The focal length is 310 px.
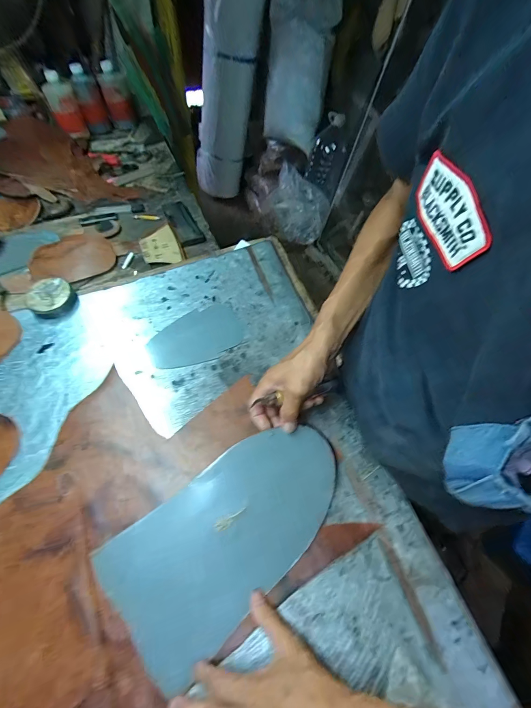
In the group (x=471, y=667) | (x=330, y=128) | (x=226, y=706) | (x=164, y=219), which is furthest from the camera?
(x=330, y=128)

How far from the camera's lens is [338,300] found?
395 millimetres

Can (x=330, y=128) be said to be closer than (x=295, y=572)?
No

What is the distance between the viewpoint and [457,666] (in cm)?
32.7

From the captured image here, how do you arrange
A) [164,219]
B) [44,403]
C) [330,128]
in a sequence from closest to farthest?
[44,403], [164,219], [330,128]

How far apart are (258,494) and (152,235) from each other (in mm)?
567

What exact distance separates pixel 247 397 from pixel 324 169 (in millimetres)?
1586

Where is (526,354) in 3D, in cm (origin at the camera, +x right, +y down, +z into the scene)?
(15.7, 0.0, 18.7)

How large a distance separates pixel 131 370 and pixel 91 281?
247mm

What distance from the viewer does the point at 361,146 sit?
151.2 cm

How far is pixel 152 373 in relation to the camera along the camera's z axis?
495 millimetres

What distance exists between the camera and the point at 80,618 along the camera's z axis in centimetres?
34.0

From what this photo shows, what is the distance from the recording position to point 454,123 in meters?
0.205

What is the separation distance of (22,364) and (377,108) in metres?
1.621

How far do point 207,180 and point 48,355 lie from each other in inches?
86.65

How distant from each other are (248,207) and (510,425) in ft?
7.046

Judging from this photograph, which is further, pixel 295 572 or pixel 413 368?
pixel 295 572

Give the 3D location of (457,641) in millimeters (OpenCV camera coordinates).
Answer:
(209, 314, 338)

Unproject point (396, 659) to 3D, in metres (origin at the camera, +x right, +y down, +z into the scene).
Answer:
(0.140, 0.326, 0.330)

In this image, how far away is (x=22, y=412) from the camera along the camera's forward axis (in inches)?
18.06

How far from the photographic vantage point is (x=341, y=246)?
72.88 inches

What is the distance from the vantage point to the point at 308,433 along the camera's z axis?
1.359 feet
